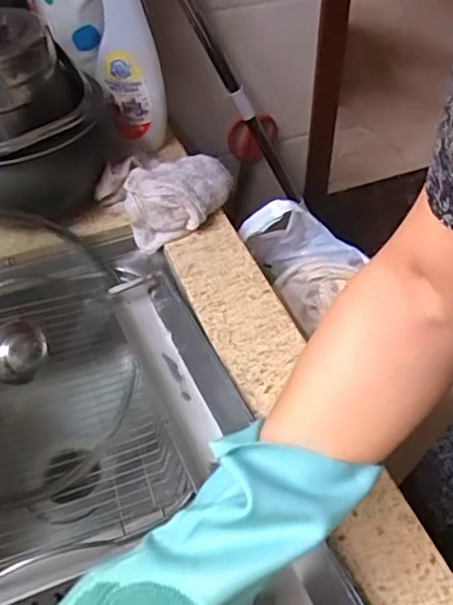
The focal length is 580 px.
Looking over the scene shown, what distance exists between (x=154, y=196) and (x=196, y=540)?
42.3cm

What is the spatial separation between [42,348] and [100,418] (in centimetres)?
17.3

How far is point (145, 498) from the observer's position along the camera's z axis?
65.0 cm

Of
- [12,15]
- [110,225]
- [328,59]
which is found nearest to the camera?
[12,15]

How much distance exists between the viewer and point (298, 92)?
4.056ft

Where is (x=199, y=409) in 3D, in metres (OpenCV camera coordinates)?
(-0.026, 0.103, 0.571)

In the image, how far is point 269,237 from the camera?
793 millimetres

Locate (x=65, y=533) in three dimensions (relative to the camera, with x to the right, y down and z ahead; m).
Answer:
(-0.171, 0.244, 0.630)

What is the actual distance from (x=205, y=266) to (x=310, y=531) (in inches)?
15.21

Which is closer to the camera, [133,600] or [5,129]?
[133,600]

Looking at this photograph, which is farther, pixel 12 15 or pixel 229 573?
pixel 12 15

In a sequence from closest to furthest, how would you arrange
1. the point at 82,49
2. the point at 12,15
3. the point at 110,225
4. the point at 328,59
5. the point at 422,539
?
the point at 422,539
the point at 12,15
the point at 110,225
the point at 82,49
the point at 328,59

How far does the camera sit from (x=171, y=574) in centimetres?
33.9

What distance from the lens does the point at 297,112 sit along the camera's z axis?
4.142 feet

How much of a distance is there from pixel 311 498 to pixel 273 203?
0.453 m

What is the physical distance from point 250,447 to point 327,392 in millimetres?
55

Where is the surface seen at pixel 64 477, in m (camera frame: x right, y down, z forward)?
(-0.182, 0.195, 0.662)

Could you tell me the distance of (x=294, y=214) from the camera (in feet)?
2.376

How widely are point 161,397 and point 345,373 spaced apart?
11.18 inches

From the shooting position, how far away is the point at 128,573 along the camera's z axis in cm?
35.0

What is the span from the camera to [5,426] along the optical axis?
2.392 feet

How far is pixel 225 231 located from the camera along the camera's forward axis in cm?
71.3

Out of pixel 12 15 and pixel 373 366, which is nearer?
pixel 373 366
